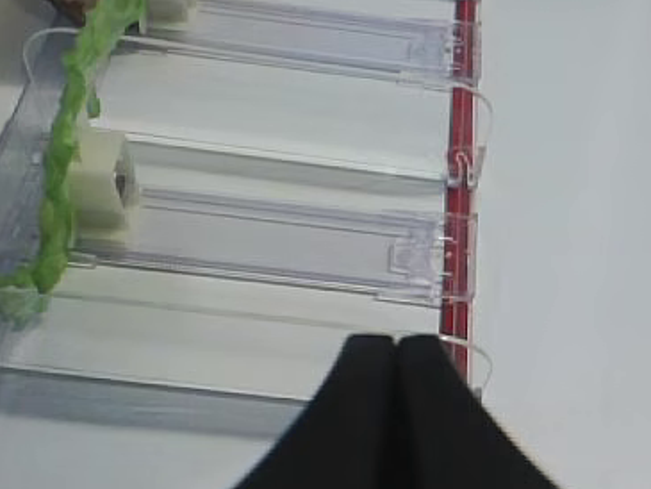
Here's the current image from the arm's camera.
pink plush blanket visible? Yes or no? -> No.
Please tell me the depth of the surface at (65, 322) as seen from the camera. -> It's 319 mm away.
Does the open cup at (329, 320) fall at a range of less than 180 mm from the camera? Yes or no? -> There isn't an open cup in this view.
